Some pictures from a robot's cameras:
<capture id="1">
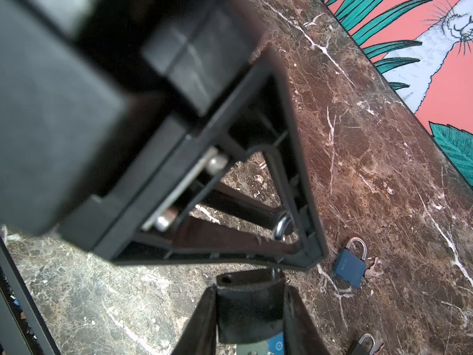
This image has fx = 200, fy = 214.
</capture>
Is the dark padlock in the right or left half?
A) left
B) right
B
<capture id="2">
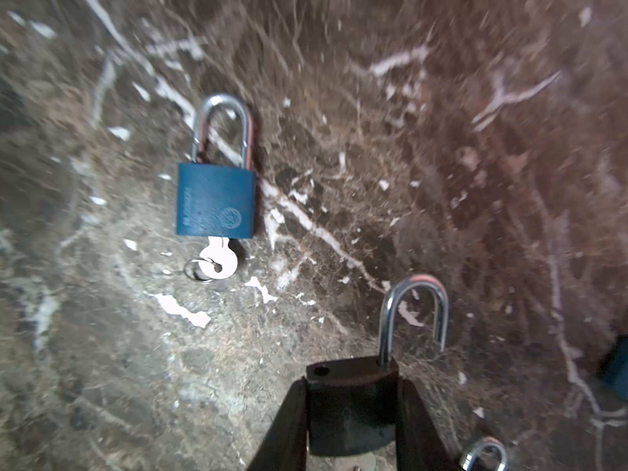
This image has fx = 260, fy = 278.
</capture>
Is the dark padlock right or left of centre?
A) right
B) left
B
